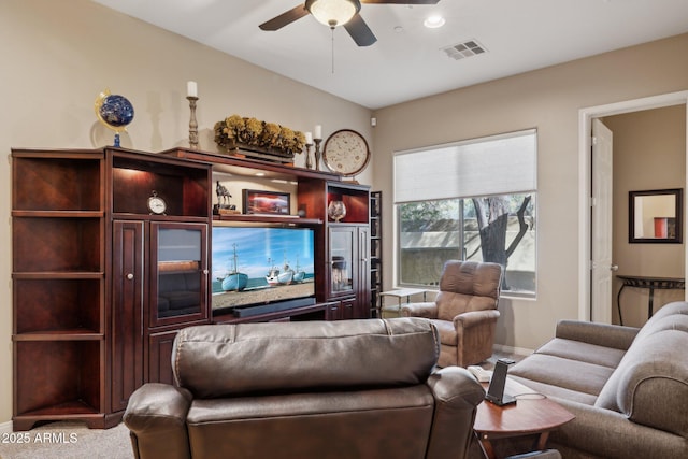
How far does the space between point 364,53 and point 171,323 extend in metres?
2.95

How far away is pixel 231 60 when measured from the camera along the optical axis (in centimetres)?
397

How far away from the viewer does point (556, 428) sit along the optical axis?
1.59 meters

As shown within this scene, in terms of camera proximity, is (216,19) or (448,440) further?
(216,19)

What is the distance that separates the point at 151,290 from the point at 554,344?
299 centimetres

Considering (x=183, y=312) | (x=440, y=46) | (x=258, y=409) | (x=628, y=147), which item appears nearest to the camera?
(x=258, y=409)

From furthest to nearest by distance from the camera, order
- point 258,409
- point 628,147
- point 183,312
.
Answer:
point 628,147, point 183,312, point 258,409

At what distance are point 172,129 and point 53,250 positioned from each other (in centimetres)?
133

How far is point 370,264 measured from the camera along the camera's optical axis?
4.99 m

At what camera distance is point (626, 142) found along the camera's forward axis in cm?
489

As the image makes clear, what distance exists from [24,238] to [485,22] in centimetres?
379

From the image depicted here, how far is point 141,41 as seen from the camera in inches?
131

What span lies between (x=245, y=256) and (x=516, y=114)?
3257 mm

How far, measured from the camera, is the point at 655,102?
3693 millimetres

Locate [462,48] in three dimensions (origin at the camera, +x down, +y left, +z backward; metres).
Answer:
(-1.70, -1.12, -3.83)

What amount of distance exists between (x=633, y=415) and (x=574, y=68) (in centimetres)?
369

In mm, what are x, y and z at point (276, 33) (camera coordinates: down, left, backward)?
(-1696, 582, -3533)

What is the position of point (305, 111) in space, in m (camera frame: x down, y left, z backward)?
(-1.36, 0.44, -4.70)

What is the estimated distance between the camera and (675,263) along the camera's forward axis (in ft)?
15.0

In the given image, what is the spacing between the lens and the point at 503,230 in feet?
15.4

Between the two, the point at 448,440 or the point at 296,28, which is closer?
the point at 448,440

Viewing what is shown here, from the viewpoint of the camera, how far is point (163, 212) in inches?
125

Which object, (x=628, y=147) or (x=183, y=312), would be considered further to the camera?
(x=628, y=147)
